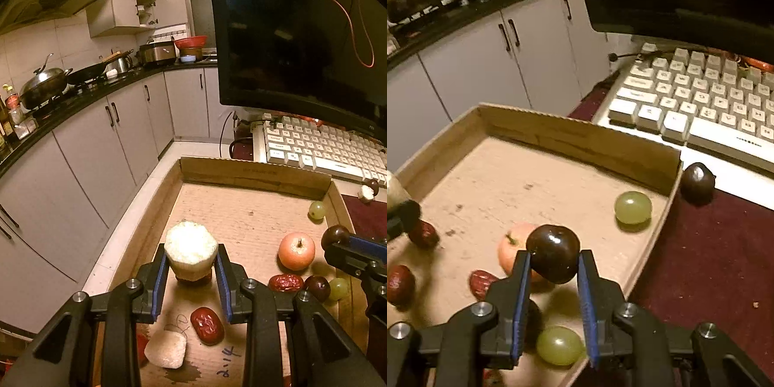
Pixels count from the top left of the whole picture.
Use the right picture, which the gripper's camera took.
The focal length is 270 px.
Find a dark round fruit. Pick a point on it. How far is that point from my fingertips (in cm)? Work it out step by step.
Where the fingertips would meet: pixel (553, 266), depth ≈ 12.9 cm
Dark round fruit: pixel (553, 259), depth ≈ 11.0 cm
Forward = object depth − fingertip depth = 11.0 − 12.9 = -1.9 cm
Right of the fingertips ≈ 0.0 cm
Down from the fingertips ≈ -0.9 cm
Total distance = √(forward² + right² + down²) = √((-1.9)² + 0.0² + (-0.9)²) = 2.1 cm
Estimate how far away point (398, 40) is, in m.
0.74
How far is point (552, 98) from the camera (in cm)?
129.0
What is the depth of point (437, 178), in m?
0.24
